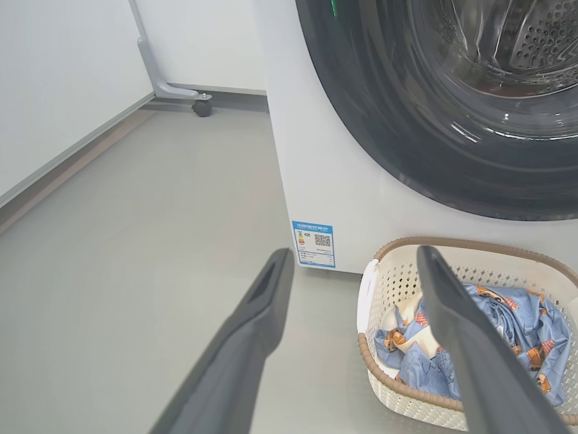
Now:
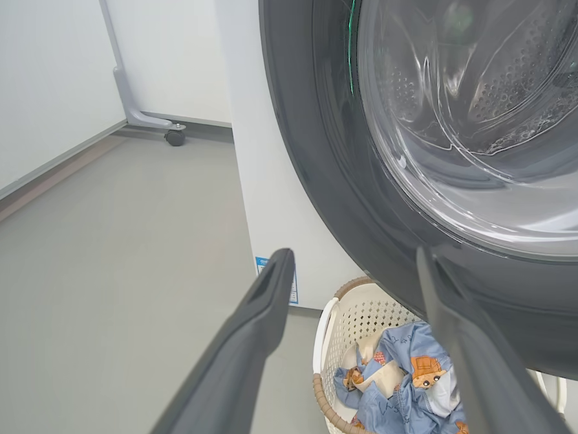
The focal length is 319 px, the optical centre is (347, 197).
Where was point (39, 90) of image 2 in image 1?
[68, 65]
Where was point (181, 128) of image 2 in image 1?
[207, 98]
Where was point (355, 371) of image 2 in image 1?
[397, 332]
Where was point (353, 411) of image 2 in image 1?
[395, 371]
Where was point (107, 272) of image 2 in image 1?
[148, 240]
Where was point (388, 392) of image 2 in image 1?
[430, 352]
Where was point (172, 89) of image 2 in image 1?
[197, 58]
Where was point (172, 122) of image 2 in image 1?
[198, 92]
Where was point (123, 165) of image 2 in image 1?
[154, 138]
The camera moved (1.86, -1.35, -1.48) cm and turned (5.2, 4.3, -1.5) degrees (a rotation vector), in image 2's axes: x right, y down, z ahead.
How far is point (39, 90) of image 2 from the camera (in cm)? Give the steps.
In image 1: (68, 65)
Lens distortion: too large to triangulate
Depth by eye ~ 68.1 cm
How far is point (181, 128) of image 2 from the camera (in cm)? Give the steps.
In image 1: (207, 98)
Lens distortion: small
Without the rotation = (207, 98) rotated by (-5.2, -4.3, 1.5) degrees = (184, 122)
Parallax in y = 122 - 128 = -6 px, too small to triangulate
Depth by eye ~ 96.1 cm
